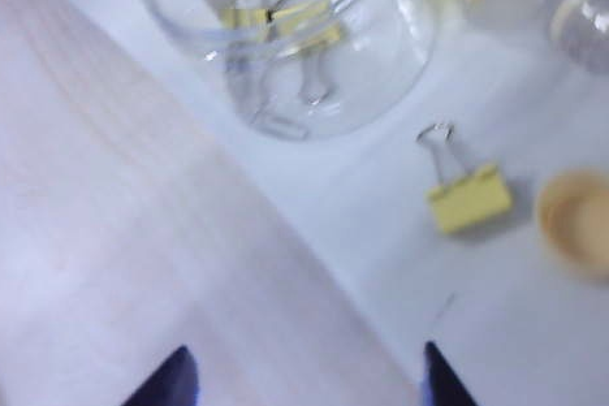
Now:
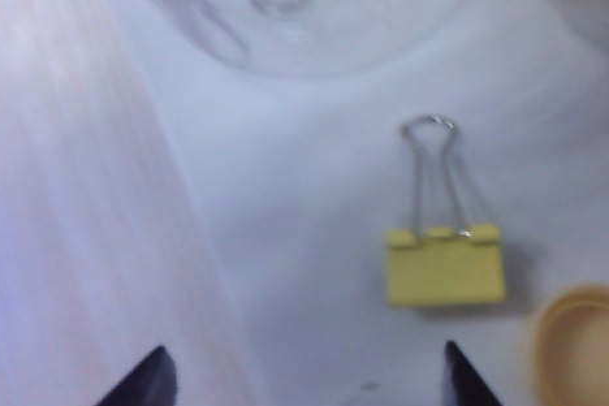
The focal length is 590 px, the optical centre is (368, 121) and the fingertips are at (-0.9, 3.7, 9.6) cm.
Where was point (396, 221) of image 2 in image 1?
[429, 187]
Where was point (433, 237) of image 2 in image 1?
[454, 183]
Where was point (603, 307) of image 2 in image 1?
[581, 191]
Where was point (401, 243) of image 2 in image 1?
[435, 193]
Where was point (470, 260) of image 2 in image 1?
[482, 189]
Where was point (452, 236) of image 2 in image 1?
[465, 178]
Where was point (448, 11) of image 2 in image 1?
[425, 63]
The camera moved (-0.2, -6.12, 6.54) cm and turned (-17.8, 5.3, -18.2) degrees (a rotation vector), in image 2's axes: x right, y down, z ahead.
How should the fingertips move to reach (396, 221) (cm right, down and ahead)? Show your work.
Match in image 1: (429, 187)
Lens distortion: small
With the camera's turn undone = (429, 187) rotated by (17.8, -5.3, 18.2) degrees = (380, 12)
Shift in y = 12 - 221 = -209 px
Pixels from centre = 12 - 121 = -109 px
Depth = (focal length * move down - pixels from centre * move ahead) / shift = (590 * (-6.12) - (-109) * 6.54) / (-209) = (-3610.8 - (-712.86)) / (-209) = -2897.94 / (-209) = 13.9 cm
Right of the camera = (x - centre x) * depth / focal length = (396 - 368) * 13.9 / 590 = 0.7 cm
Down from the camera = (y - centre y) * depth / focal length = (221 - 121) * 13.9 / 590 = 2.4 cm
From the fingertips = (right, down, depth) - fingertips = (0.7, 2.4, 13.9) - (-0.9, 3.7, 9.6) = (1.6, -1.3, 4.3) cm
Between the fingers? no
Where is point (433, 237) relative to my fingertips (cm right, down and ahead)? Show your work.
Match in image 1: (454, 183)
Lens distortion: small
With the camera's turn undone = (454, 183) rotated by (17.8, -5.3, 18.2) degrees = (405, 16)
Shift in y = 16 - 237 = -221 px
Pixels from centre = 16 - 121 = -105 px
Depth = (focal length * move down - pixels from centre * move ahead) / shift = (590 * (-6.12) - (-105) * 6.54) / (-221) = (-3610.8 - (-686.7)) / (-221) = -2924.1 / (-221) = 13.2 cm
Right of the camera = (x - centre x) * depth / focal length = (433 - 368) * 13.2 / 590 = 1.5 cm
Down from the camera = (y - centre y) * depth / focal length = (237 - 121) * 13.2 / 590 = 2.6 cm
From the fingertips = (right, down, depth) - fingertips = (1.5, 2.6, 13.2) - (-0.9, 3.7, 9.6) = (2.4, -1.1, 3.6) cm
Between the fingers? no
